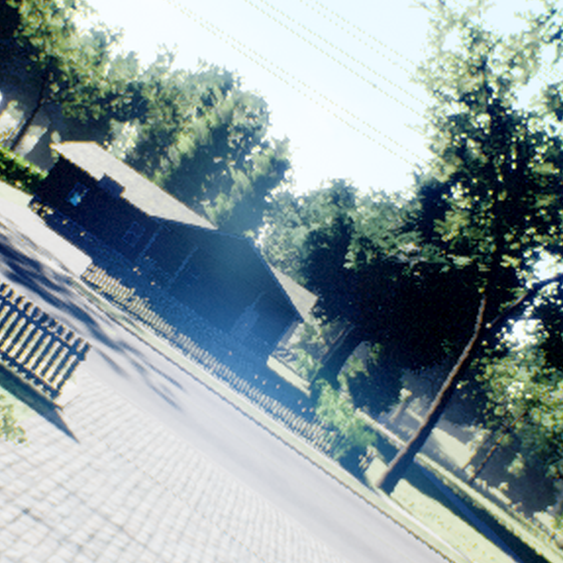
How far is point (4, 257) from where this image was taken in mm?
20951

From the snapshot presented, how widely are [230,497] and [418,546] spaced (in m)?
11.8

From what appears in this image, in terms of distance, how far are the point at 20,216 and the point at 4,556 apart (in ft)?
106

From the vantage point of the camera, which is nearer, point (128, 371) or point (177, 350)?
point (128, 371)

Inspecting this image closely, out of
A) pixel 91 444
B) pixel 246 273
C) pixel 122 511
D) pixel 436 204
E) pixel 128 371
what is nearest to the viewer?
pixel 122 511

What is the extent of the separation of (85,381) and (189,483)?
11.5 feet

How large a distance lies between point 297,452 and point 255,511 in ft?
34.3

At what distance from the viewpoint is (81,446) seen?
1033 cm

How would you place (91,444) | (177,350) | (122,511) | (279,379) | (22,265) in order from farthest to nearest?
(279,379) → (177,350) → (22,265) → (91,444) → (122,511)

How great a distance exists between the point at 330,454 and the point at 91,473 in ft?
60.8

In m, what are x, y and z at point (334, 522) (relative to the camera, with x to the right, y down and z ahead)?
(1.39, 6.56, 16.96)

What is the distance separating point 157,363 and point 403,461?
517 inches

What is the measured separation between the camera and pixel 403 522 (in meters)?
23.6

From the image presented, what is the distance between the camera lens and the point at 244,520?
12148mm

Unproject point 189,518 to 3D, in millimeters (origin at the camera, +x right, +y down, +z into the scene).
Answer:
(-1594, 4068, 10532)

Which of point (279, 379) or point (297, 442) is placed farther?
point (279, 379)

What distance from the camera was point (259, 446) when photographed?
19.9 metres

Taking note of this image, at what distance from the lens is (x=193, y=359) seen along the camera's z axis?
2693cm

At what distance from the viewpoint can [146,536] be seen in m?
8.85

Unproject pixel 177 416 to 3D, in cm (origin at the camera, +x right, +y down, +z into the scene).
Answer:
(-278, 360, 1634)

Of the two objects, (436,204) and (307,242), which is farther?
(307,242)

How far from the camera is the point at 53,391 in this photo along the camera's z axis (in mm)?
11203

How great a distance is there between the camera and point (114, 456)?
1091 centimetres
